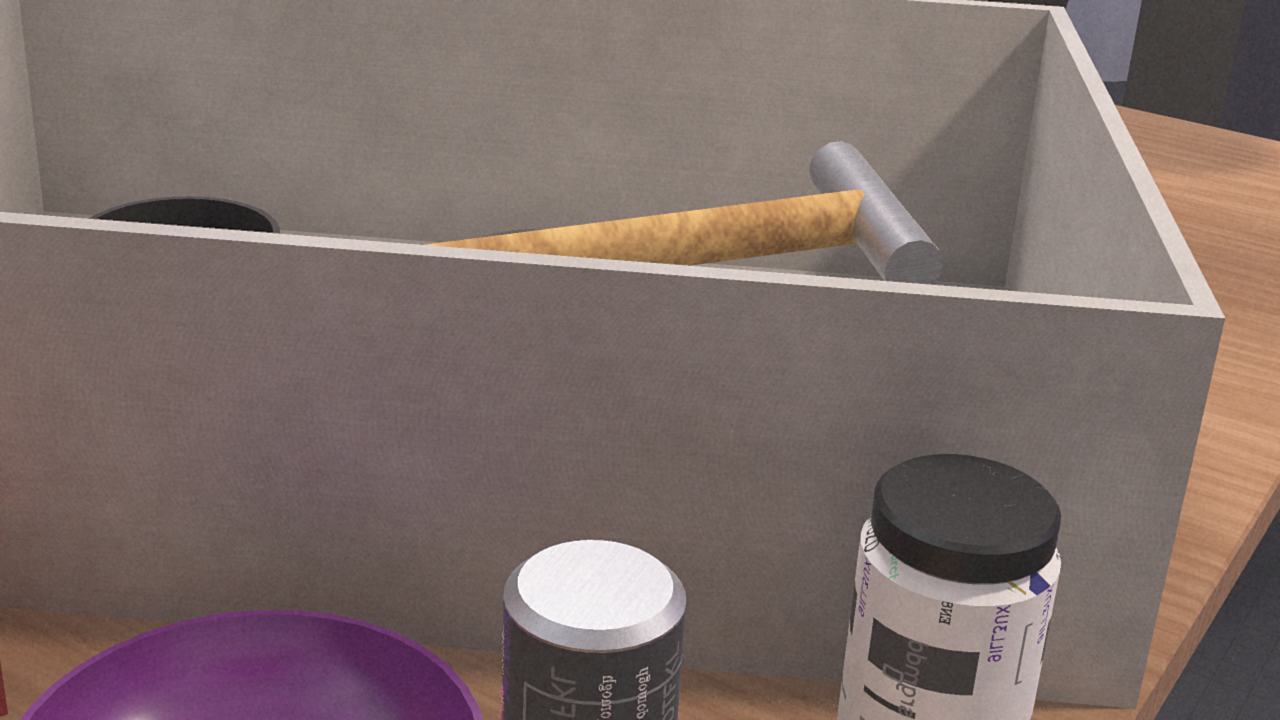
Tell me the distance from the viewpoint to the jar near (951, 593).
Options: 102.2 centimeters | 55.5 centimeters
=> 55.5 centimeters
Tell me the distance from the viewpoint to the spot at pixel (191, 676).
Options: 7.6 centimeters | 62.5 centimeters | 15.4 centimeters | 31.0 centimeters
=> 62.5 centimeters
Tell me the distance from the viewpoint to the spot at pixel (71, 425).
Options: 103.3 centimeters | 26.0 centimeters | 65.2 centimeters | 41.2 centimeters
=> 65.2 centimeters
Tell me the distance from the viewpoint to the spot at pixel (356, 685).
Options: 122.1 centimeters | 62.9 centimeters | 237.3 centimeters
=> 62.9 centimeters
Tell me the distance from the viewpoint to the spot at pixel (782, 73).
Options: 97.1 centimeters | 47.0 centimeters
=> 97.1 centimeters
